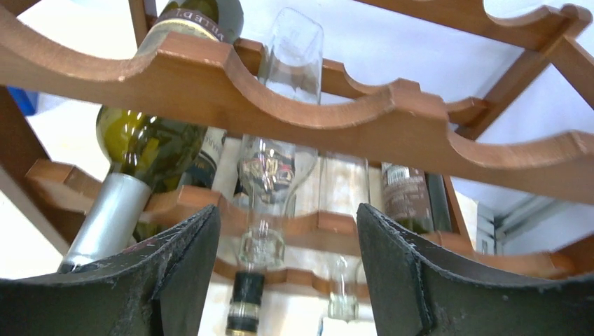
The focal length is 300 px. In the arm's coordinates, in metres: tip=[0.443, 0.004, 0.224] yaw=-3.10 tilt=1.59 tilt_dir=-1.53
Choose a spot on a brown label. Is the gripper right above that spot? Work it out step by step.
Brown label: pixel (407, 204)
Going straight down, the gripper lands at: (265, 269)
Error right in the image ≈ 0.167 m
Error up in the image ≈ 0.117 m
Image right, in the arm's axes = (cos(yaw), sin(yaw)) = (cos(-3.10), sin(-3.10)) = (-0.999, -0.042)
Image up, in the arm's axes = (-sin(yaw), cos(yaw)) = (0.042, -0.999)
Move = error right * image right + error up * image up = 0.167 * (-0.999, -0.042) + 0.117 * (0.042, -0.999) = (-0.162, -0.124) m
Target = tip + move = (0.443, 0.004) + (-0.162, -0.124) = (0.281, -0.120) m
Distance to move = sqrt((-0.162)^2 + (-0.124)^2) = 0.204 m
Lined up (within 0.02 m)? 0.204 >= 0.02, so no
